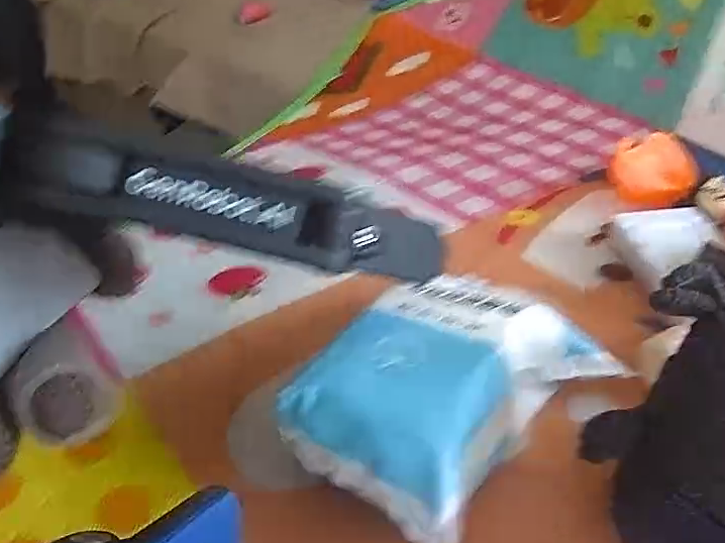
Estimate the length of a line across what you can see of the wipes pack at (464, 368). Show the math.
Physical size ≈ 9.5 cm
Edge pixels: (347, 488), (532, 300)
Apparent size = √((532 − 347)² + (488 − 300)²) = 264 px
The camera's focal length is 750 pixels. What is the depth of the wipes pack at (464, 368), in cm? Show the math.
Distance from the camera = focal length × physical size / apparent size = 750 × 9.5 / 264 = 27.0 cm
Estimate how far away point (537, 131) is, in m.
0.562
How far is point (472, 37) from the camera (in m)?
0.649
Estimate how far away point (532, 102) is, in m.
0.591
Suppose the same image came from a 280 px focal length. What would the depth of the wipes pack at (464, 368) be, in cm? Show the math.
Distance from the camera = focal length × physical size / apparent size = 280 × 9.5 / 264 = 10.1 cm
